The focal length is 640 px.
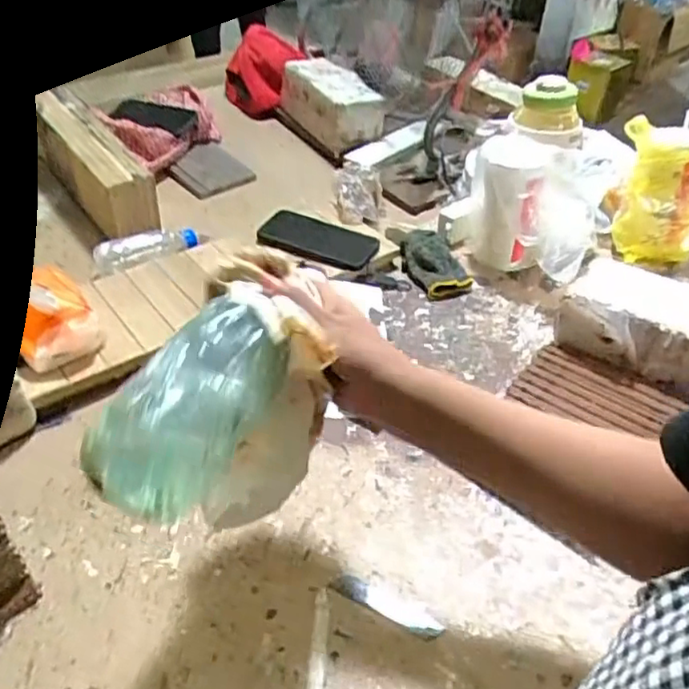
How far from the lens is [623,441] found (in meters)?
0.429

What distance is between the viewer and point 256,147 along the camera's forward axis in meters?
1.295

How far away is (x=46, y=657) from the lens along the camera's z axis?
51.6cm

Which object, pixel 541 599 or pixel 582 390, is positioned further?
pixel 582 390

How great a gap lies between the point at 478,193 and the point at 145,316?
57.4 cm

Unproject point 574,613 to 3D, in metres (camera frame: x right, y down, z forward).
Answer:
(0.190, 0.223, 0.532)

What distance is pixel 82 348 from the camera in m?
0.737

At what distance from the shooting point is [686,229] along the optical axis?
95.2cm

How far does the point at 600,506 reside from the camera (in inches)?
16.52

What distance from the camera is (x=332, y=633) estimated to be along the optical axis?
20.56 inches

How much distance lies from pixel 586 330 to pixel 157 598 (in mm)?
530

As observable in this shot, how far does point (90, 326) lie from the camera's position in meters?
0.744

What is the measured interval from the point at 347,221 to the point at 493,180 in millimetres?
259

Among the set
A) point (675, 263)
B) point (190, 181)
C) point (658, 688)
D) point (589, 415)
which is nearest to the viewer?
point (658, 688)

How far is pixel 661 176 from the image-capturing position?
36.46 inches

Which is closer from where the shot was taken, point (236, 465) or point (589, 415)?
point (236, 465)

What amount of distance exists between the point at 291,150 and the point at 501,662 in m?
1.058

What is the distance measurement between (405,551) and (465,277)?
468mm

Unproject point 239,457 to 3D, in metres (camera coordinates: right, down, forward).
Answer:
(-0.081, 0.086, 0.492)

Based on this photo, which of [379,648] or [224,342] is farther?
[379,648]

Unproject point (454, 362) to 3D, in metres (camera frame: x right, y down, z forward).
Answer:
(0.138, 0.023, 0.806)

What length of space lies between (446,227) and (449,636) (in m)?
0.657

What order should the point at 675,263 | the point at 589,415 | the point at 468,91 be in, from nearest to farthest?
the point at 589,415, the point at 675,263, the point at 468,91
